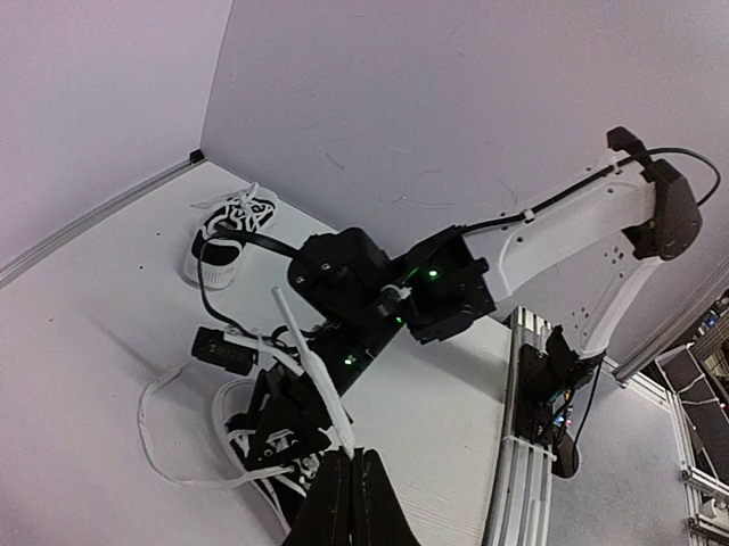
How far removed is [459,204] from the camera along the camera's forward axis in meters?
0.659

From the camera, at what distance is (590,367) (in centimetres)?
47.5

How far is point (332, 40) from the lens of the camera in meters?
0.586

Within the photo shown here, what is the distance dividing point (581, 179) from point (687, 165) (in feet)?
1.284

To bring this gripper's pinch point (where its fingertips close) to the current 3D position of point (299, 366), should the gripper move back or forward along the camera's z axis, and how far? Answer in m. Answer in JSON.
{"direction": "forward", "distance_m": 0.227}

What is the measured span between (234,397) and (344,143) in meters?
0.469

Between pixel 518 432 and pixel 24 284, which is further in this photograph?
pixel 518 432

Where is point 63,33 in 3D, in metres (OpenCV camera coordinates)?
(-0.368, -0.293, 0.331)

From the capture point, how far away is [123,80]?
0.478 meters

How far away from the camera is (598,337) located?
0.435 metres

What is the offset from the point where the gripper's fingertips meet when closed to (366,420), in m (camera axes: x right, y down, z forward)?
(0.014, 0.143, 0.370)

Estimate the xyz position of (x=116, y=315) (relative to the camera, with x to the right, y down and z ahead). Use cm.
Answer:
(-30.5, 6.4, 43.2)

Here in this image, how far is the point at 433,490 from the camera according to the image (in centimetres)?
41.6

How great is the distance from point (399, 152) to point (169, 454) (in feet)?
1.867

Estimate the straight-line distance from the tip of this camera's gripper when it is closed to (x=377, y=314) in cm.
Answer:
21.8

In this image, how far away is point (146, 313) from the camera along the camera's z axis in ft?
1.484

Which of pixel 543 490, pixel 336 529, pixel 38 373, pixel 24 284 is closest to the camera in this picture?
pixel 336 529

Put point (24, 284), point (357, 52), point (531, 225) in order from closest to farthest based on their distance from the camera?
point (531, 225) → point (24, 284) → point (357, 52)

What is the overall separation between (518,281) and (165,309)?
0.423m

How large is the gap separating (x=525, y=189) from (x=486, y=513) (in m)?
0.502

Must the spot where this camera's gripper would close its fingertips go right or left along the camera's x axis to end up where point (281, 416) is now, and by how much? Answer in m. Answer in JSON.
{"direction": "left", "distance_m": 0.060}

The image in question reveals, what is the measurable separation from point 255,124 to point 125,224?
1.061ft

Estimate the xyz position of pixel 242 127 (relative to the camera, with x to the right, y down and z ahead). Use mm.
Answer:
(-229, -280, 733)

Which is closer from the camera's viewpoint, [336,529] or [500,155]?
[336,529]

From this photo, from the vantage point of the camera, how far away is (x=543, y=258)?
1.005 feet

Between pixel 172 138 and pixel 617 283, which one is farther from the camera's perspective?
pixel 172 138

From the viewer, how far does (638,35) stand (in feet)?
1.333
